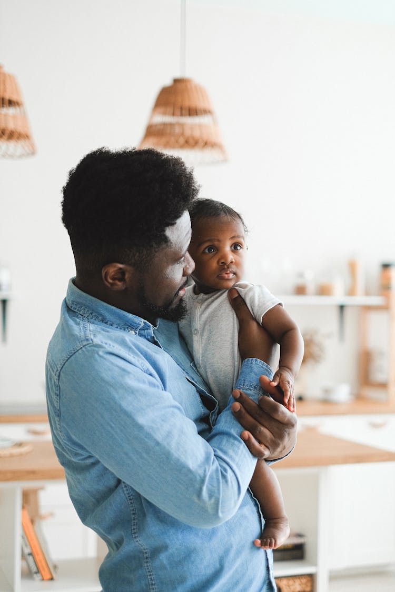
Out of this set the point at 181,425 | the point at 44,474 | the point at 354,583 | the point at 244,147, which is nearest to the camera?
the point at 181,425

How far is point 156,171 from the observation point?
103 centimetres

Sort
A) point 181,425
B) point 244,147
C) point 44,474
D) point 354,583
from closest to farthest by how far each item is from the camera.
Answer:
1. point 181,425
2. point 44,474
3. point 354,583
4. point 244,147

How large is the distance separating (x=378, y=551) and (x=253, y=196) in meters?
2.41

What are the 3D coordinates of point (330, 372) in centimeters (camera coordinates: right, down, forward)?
(95, 55, 486)

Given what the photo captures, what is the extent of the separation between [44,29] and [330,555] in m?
3.65

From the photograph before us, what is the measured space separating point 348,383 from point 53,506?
7.70 feet

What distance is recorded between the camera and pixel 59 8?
14.3 feet

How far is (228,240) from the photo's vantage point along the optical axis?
1489 millimetres

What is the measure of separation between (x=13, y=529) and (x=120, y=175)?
1.48 meters

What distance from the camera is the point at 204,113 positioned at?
9.28 feet

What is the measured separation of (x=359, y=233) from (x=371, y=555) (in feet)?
7.22

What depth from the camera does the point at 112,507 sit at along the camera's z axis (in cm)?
106

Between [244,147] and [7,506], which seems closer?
[7,506]

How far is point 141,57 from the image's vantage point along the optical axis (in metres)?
4.50

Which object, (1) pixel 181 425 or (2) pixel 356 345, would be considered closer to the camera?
(1) pixel 181 425

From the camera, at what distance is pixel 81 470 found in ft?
3.51

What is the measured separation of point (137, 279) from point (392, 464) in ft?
11.6

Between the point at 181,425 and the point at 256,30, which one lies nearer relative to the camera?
the point at 181,425

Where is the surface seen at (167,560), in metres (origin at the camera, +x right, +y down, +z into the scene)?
(-0.05, 0.41, 1.06)

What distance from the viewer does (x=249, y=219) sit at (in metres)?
4.71

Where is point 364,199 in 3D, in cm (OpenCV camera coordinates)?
(122, -71, 498)

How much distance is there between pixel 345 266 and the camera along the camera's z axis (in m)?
4.91
